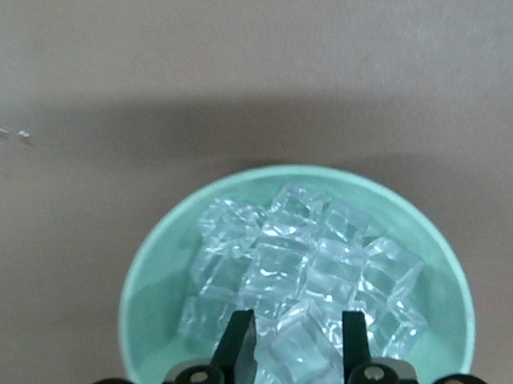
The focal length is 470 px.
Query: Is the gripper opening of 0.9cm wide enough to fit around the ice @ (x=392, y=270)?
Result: no
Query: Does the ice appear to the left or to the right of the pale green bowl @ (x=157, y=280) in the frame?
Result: right
